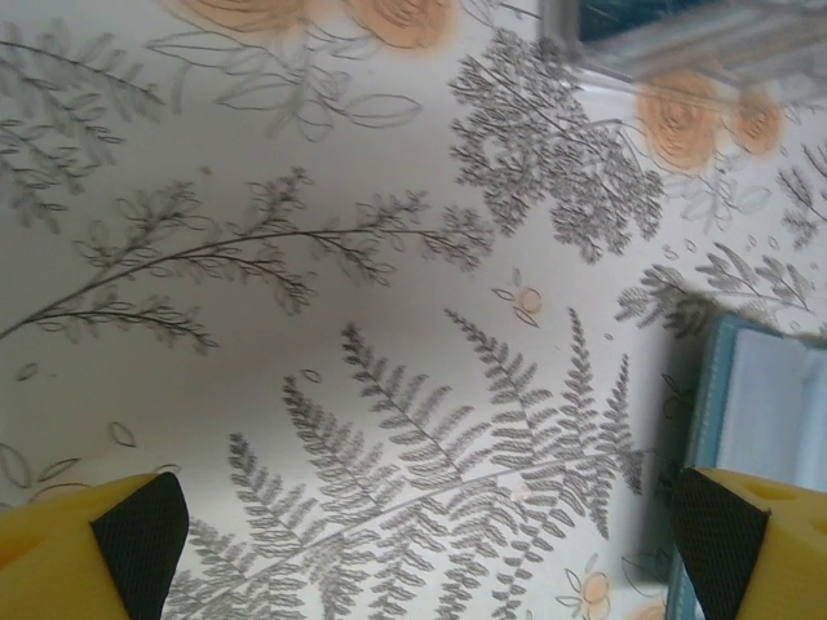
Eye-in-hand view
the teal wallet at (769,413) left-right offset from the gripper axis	12.7 cm right
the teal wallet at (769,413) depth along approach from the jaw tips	7.9 cm
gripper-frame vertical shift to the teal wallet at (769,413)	4.2 cm down
